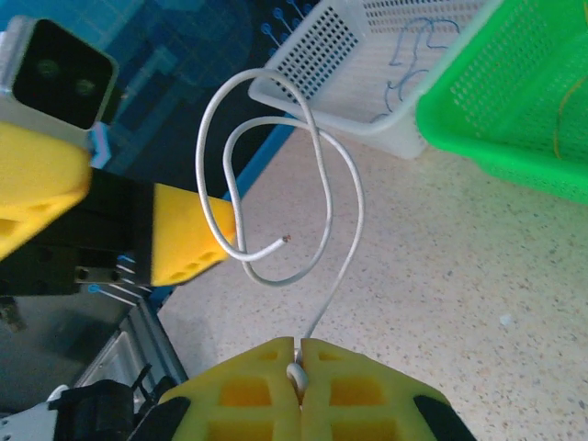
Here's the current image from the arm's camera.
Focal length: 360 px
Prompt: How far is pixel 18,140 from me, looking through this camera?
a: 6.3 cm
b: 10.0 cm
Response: b

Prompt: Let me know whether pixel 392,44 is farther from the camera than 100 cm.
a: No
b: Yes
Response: a

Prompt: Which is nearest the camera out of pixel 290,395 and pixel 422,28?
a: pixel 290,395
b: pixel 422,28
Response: a

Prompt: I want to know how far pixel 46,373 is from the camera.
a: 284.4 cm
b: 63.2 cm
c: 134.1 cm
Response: b

